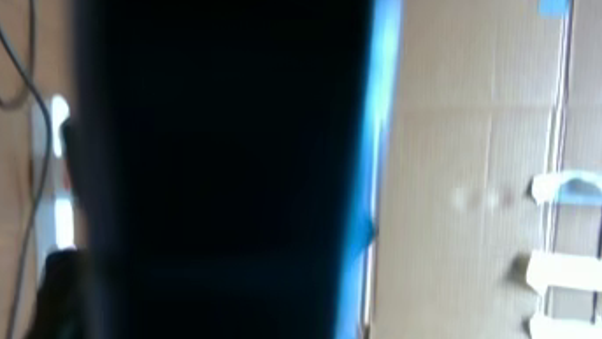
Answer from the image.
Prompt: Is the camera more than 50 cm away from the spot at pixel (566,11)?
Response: yep

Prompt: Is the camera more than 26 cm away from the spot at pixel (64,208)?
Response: yep

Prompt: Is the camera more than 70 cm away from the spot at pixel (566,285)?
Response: yep

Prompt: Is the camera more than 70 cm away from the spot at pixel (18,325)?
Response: nope

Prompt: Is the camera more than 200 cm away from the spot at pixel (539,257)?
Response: nope

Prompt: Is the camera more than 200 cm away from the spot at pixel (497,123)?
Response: nope

